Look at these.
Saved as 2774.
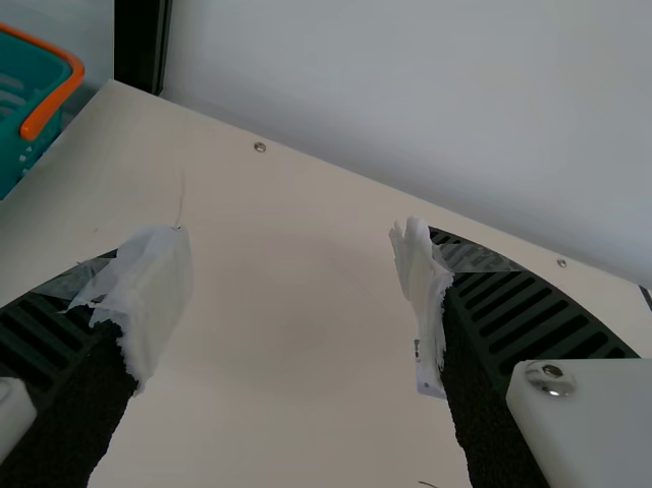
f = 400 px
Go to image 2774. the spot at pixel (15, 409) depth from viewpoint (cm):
6
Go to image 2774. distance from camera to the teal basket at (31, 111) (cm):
27
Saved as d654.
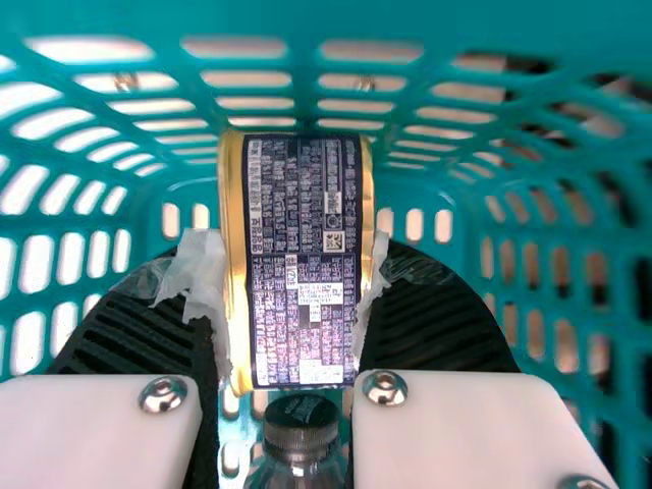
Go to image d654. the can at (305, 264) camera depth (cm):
12
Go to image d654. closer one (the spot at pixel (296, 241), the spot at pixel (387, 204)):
spot at pixel (296, 241)
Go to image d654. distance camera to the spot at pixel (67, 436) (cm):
6
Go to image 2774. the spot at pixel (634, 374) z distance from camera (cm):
7
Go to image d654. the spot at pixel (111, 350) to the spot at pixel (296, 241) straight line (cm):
6
